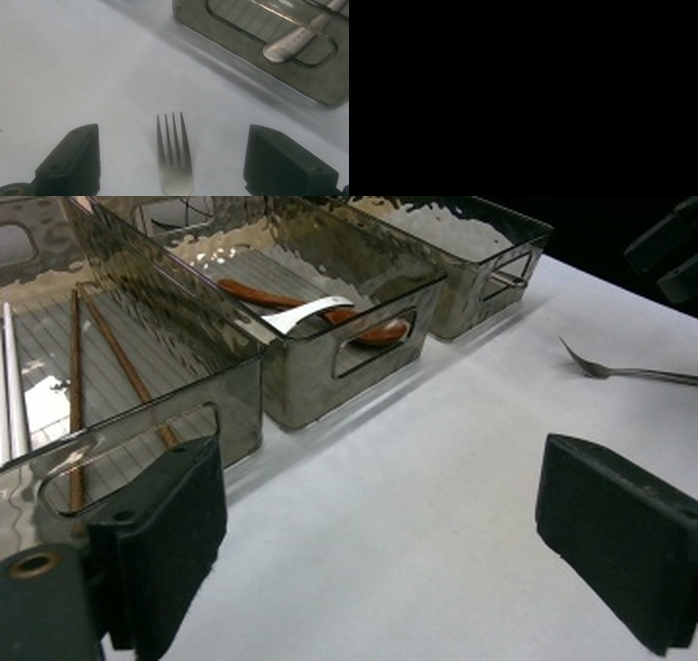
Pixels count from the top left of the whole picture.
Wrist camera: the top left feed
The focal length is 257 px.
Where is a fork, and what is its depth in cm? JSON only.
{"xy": [177, 177], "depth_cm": 18.8}
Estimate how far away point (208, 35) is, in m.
0.207
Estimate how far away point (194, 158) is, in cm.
19.0
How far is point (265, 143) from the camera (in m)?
0.085
